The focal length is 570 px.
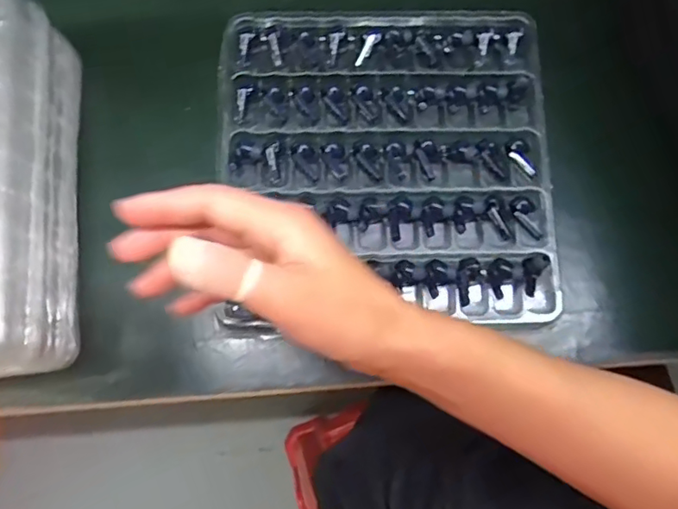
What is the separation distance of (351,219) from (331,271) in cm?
16.8

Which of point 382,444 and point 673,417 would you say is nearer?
point 673,417

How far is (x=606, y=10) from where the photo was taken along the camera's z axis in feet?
1.582

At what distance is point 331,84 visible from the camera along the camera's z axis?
1.482 ft

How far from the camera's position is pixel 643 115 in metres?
0.501

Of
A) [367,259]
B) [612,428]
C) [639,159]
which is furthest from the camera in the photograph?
[639,159]

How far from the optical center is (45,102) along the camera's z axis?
1.308 ft

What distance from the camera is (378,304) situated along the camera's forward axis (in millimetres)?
268

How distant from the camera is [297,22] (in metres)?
0.456

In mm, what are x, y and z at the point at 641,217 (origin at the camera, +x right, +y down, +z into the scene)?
(322, -40, 606)

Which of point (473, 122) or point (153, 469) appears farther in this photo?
point (153, 469)

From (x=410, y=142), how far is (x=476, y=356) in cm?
21.5

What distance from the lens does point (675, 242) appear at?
576mm

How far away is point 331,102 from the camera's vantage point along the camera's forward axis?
1.463ft

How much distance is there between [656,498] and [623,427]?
60 millimetres

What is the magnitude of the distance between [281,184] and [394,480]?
258 millimetres

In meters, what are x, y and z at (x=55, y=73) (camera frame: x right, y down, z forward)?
(-0.212, -0.136, 0.419)

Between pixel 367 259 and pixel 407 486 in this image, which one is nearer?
pixel 367 259

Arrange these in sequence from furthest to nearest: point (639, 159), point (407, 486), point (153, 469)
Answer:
point (153, 469), point (639, 159), point (407, 486)

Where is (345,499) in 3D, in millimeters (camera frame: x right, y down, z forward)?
(5, 202, 482)

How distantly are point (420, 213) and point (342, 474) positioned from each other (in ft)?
0.763

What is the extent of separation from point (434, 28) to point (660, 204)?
0.287m

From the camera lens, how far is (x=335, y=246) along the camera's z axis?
0.889 feet
